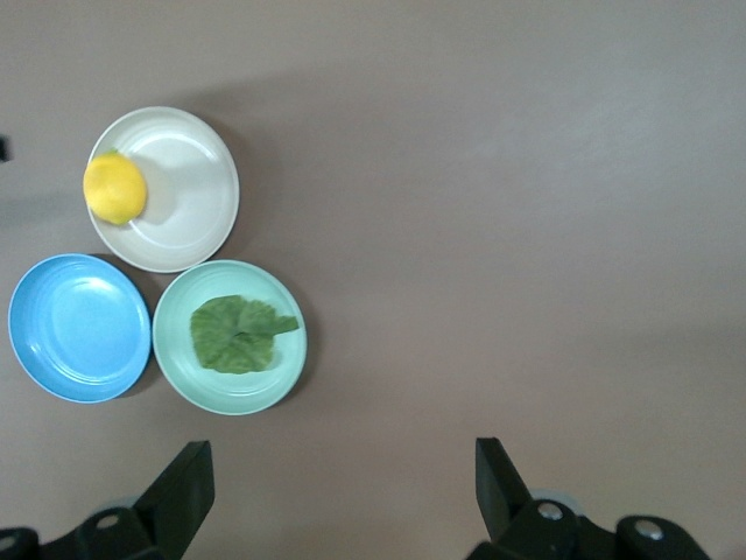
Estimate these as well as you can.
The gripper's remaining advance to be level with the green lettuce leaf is 39.9cm.
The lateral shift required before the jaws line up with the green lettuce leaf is 16.2cm left.
